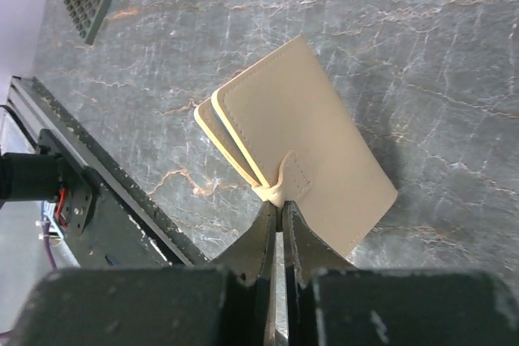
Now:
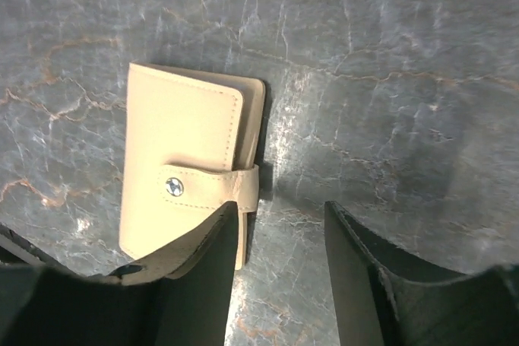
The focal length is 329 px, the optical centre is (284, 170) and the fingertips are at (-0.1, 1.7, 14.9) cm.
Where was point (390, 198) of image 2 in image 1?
out of view
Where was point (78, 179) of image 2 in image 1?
[229, 176]
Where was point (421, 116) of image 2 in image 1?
out of view
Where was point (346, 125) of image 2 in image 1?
[496, 157]
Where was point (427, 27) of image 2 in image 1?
out of view
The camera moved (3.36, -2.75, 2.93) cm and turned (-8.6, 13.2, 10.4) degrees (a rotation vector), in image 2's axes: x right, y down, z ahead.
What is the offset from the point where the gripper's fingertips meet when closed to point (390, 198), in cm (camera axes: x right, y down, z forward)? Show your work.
Match in image 1: out of view, so can't triangulate
Depth by eye ≈ 14.9 cm
Right of the camera = (x - centre x) × depth / focal length = (390 - 284) × 14.9 / 329 = 4.8 cm
Down from the camera = (y - centre y) × depth / focal length = (198 - 170) × 14.9 / 329 = 1.3 cm
From the fingertips = (right, down, depth) - fingertips = (4.8, 1.3, 14.9) - (-0.1, 1.7, 14.9) = (4.9, -0.4, 0.0) cm
Between the fingers? maybe
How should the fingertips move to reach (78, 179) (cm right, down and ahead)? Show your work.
Match in image 1: (229, 176)
Lens distortion: small
With the camera's turn undone = (229, 176) rotated by (8.6, -13.2, -10.4) degrees = (144, 143)
Parallax in x = 144 - 78 = 66 px
Pixels from centre = 144 - 284 = -140 px
Depth = (focal length × move right - pixels from centre × move ahead) / parallax = (329 × 3.36 - (-140) × 2.93) / 66 = (1105.44 - (-410.2)) / 66 = 1515.64 / 66 = 23.0 cm
Right of the camera = (x - centre x) × depth / focal length = (78 - 284) × 23.0 / 329 = -14.4 cm
Down from the camera = (y - centre y) × depth / focal length = (179 - 170) × 23.0 / 329 = 0.6 cm
From the fingertips = (right, down, depth) - fingertips = (-14.4, 0.6, 23.0) - (-0.1, 1.7, 14.9) = (-14.3, -1.1, 8.1) cm
Between the fingers? no
